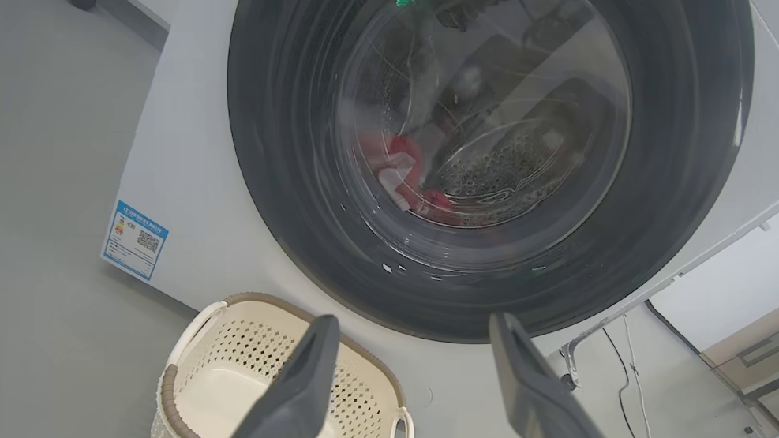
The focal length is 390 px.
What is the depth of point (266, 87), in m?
0.32
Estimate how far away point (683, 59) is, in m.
0.29
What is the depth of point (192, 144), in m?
0.38
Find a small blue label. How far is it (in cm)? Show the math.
Location: (135, 240)
Endpoints: (110, 231), (160, 251)
Size in the image = √((160 − 110)² + (251 − 231)²) = 54 px
True size ≈ 6.6 cm
Depth = focal length × true size ÷ size in the image = 390 × 6.6 ÷ 54 = 47.7 cm
